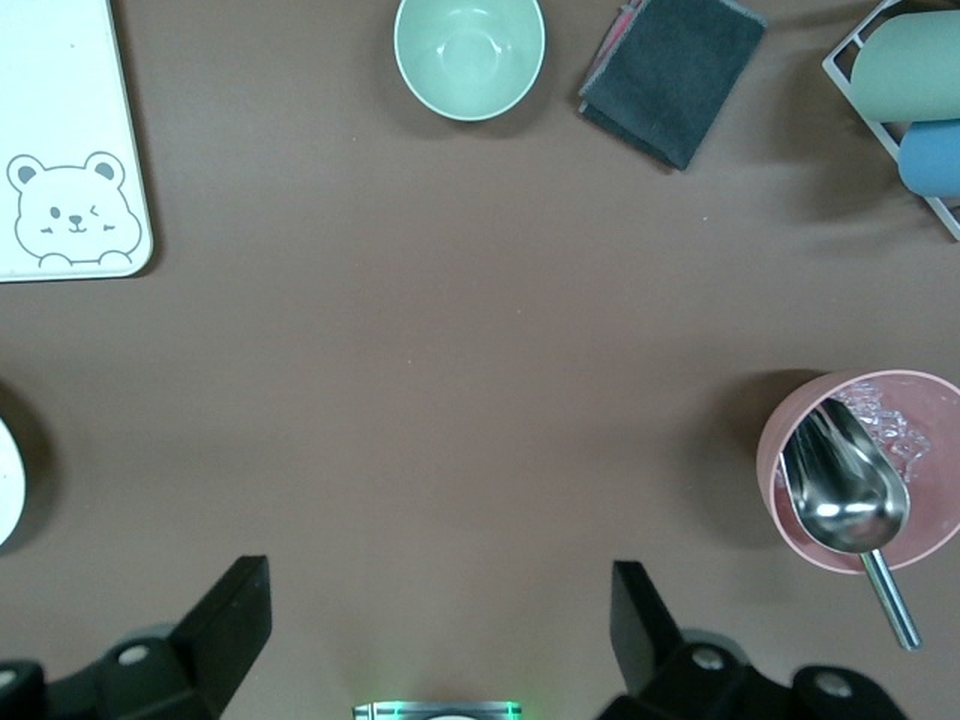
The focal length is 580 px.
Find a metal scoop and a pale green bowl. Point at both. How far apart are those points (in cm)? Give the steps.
Metal scoop: at (863, 480), depth ≈ 52.9 cm
Pale green bowl: at (467, 51), depth ≈ 49.6 cm
Gap across the image ≈ 52.3 cm
Depth gap = 52.9 − 49.6 = 3.3 cm
Distance = √(gap across the image² + depth gap²) = √(52.3² + 3.3²) = 52.4 cm
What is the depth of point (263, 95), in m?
0.512
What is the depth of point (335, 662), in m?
0.653
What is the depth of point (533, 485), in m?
0.605
